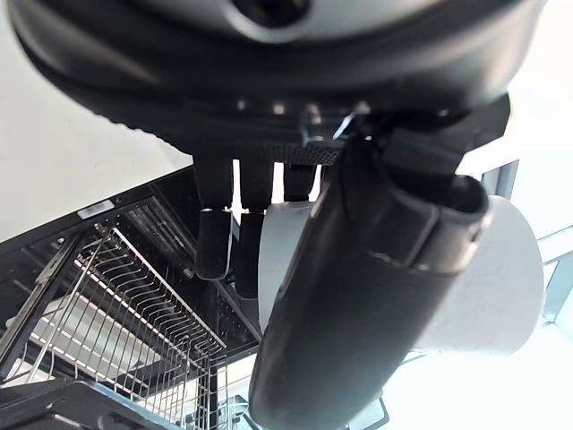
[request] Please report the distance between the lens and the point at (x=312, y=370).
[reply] About 7.1 centimetres
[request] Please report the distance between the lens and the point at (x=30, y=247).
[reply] About 50.3 centimetres
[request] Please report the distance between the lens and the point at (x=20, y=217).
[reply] About 46.6 centimetres
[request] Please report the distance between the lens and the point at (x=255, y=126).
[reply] About 5.5 centimetres
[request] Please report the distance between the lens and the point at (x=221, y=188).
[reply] About 14.1 centimetres
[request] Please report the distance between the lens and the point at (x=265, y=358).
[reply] About 7.9 centimetres
